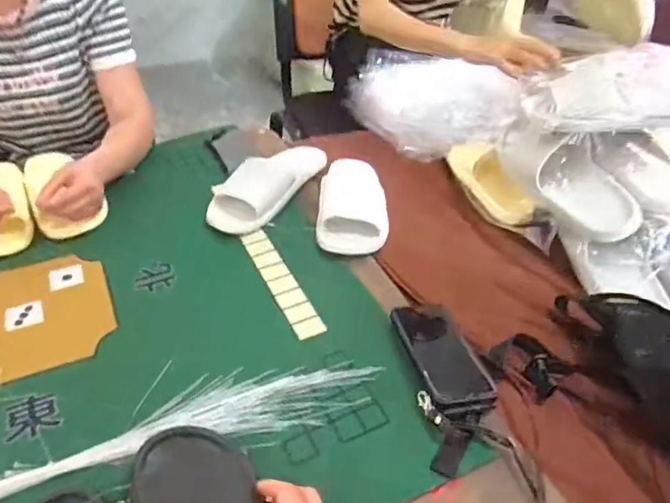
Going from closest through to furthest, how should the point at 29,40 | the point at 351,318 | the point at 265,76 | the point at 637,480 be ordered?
1. the point at 637,480
2. the point at 351,318
3. the point at 29,40
4. the point at 265,76

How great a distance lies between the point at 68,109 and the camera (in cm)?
110.3

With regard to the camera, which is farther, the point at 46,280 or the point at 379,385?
the point at 46,280

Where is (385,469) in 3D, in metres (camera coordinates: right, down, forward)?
(0.052, 0.221, 0.553)

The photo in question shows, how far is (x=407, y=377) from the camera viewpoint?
62.6 centimetres

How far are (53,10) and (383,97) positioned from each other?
0.689 metres

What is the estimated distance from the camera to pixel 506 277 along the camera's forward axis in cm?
78.3

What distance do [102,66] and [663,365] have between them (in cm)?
108.3

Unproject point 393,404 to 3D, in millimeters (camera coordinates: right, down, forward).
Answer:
(65, 170, 605)

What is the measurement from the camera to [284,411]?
600mm

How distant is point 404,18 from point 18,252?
88.9 centimetres

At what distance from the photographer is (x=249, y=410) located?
0.598 m

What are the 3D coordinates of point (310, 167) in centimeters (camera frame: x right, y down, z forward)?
(-4.4, -15.0, 97.9)

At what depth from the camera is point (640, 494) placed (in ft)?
1.718

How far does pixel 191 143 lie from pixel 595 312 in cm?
79.5

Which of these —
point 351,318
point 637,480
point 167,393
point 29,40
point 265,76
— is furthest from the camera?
point 265,76

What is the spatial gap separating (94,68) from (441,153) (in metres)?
0.708

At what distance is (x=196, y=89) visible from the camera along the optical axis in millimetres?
2580

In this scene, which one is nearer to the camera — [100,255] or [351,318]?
[351,318]

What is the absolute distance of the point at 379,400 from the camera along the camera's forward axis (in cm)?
60.9

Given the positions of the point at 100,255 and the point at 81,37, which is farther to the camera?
the point at 81,37

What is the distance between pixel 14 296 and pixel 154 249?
0.196 metres

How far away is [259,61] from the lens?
271.0 centimetres
